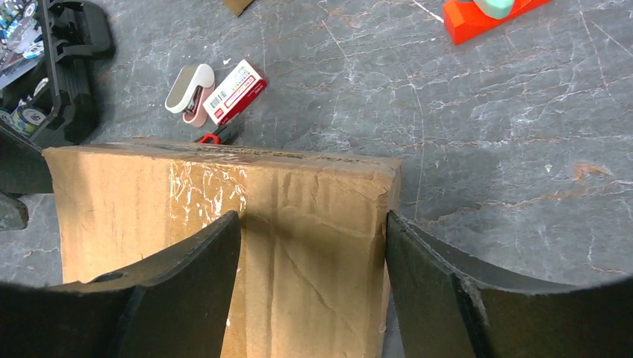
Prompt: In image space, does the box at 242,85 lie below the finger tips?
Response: No.

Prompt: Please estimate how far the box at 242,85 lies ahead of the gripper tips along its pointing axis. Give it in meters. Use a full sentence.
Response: The approach depth from the fingertips to the box at 242,85 is about 0.21 m.

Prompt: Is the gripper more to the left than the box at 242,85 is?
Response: no

